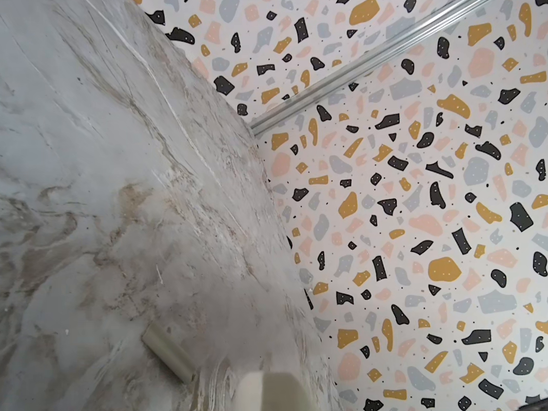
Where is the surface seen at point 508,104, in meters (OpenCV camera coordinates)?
(0.514, -0.201, 0.775)

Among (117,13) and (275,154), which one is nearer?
(117,13)

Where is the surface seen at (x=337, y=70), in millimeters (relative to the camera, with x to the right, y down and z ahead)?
(157, -296, 883)

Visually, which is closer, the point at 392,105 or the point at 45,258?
the point at 45,258

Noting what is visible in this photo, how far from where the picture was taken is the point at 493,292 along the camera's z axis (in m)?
0.704

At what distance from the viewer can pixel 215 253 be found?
442 millimetres

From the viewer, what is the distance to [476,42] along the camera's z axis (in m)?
0.815

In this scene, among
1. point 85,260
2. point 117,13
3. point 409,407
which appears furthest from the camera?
point 409,407

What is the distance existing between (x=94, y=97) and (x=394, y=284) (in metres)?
0.665

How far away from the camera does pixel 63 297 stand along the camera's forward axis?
8.78 inches

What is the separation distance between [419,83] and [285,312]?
0.602 m

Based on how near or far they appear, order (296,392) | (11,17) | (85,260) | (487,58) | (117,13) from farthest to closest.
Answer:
1. (487,58)
2. (117,13)
3. (11,17)
4. (85,260)
5. (296,392)

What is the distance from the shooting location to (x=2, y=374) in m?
0.172

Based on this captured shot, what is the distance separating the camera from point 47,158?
10.44 inches

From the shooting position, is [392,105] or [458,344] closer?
[458,344]

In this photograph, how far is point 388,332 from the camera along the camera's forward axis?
74.6 centimetres

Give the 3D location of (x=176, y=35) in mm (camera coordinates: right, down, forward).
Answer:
(-170, -272, 662)

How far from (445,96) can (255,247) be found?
22.49 inches

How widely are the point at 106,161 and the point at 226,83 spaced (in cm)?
51.6

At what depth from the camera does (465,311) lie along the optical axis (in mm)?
711

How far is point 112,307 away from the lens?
0.254 m

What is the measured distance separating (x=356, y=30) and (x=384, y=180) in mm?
309

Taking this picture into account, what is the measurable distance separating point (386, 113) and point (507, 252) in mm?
399
